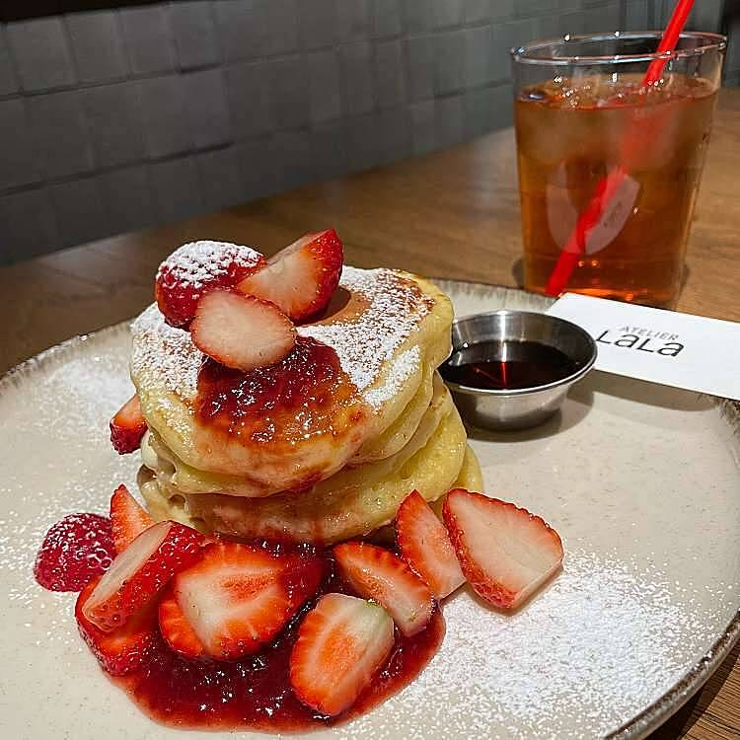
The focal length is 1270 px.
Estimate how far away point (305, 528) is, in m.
0.405
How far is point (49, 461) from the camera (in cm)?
46.9
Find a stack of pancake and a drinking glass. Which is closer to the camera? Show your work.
Stack of pancake: at (306, 435), depth ≈ 38.1 cm
Drinking glass: at (611, 160), depth ≈ 51.4 cm
Comparison: 38.1 < 51.4
Answer: stack of pancake
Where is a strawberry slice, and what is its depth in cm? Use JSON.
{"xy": [244, 595], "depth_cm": 37.8}
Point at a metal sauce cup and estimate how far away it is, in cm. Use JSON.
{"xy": [529, 397], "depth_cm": 45.2}
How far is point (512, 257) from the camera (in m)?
0.651
